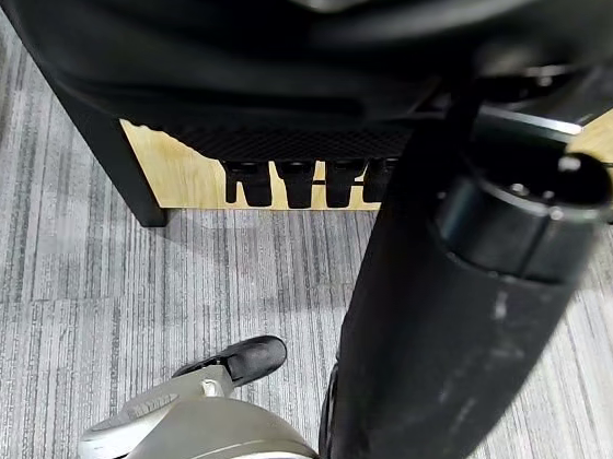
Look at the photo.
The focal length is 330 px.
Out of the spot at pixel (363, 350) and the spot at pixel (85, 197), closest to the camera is the spot at pixel (363, 350).
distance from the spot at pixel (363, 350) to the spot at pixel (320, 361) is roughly 59 cm
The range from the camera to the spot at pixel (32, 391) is 54 cm.
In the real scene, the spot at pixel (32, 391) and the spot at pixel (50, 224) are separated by 28 cm, point to point.
